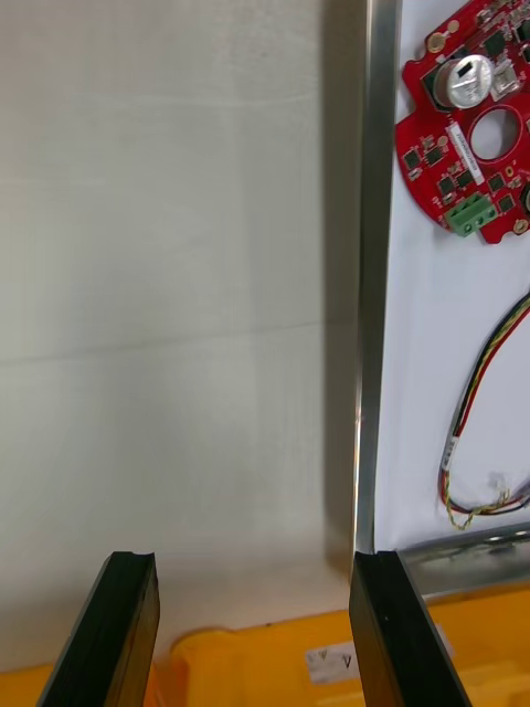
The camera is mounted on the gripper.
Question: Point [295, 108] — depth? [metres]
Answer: 0.17 m or so.

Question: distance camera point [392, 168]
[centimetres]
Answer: Depth: 18 cm.

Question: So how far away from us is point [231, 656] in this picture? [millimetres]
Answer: That's 281 mm.

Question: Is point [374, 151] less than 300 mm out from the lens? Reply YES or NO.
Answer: YES

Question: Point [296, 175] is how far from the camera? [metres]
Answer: Somewhere near 0.18 m.

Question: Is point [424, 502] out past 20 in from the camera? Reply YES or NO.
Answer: NO

